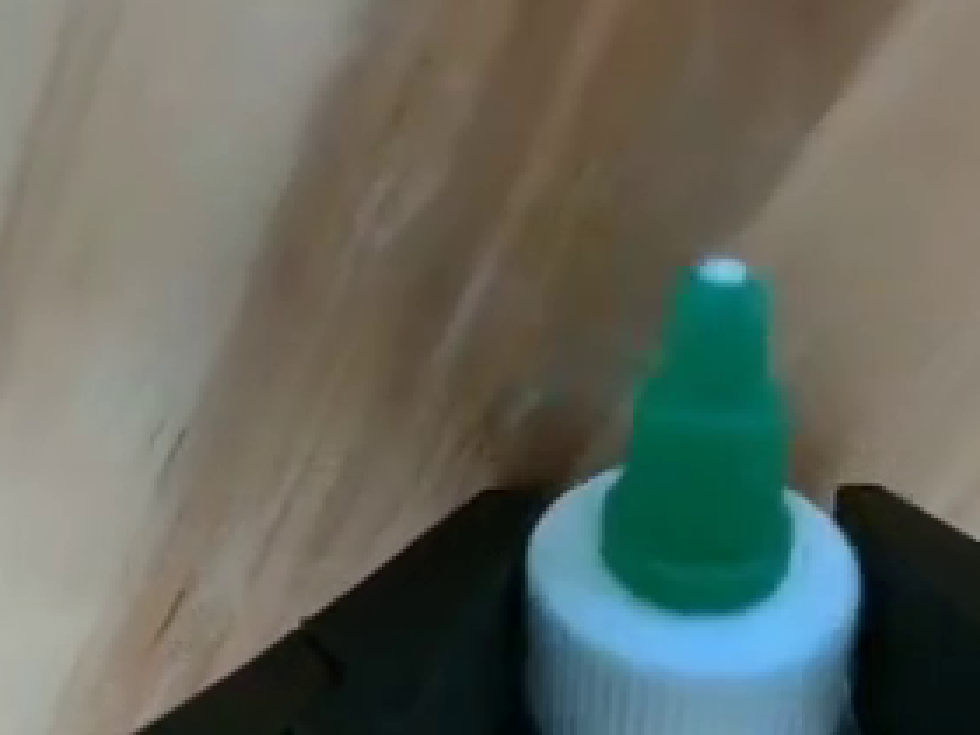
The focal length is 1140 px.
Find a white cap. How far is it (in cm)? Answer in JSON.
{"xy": [691, 701], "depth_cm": 8.5}
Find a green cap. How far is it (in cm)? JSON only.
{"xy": [698, 505], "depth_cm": 8.5}
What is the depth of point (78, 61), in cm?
8.5
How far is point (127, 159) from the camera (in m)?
0.09
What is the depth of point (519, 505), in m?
0.10
